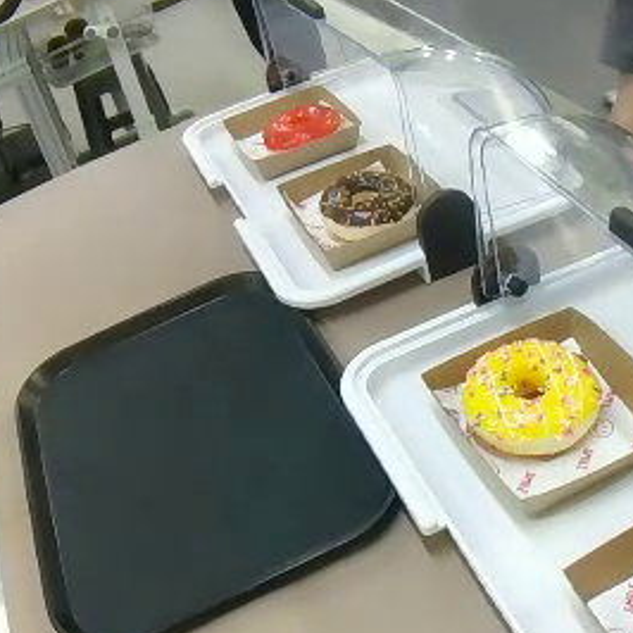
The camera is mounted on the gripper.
- If the goal is to get the yellow donut at (529, 393) nearer the photo's vertical midline, should I tap its right or left side?
= right
- Is the yellow donut at (529, 393) closer to the image's right edge than to its left edge?
= yes
